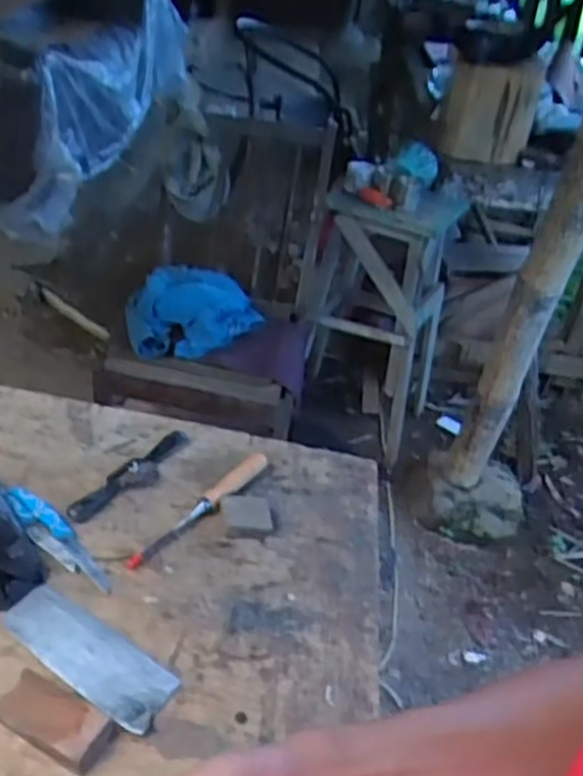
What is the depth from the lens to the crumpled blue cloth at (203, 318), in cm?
175.2
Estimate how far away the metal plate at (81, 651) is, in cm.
74.4
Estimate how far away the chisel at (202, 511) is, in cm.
90.6
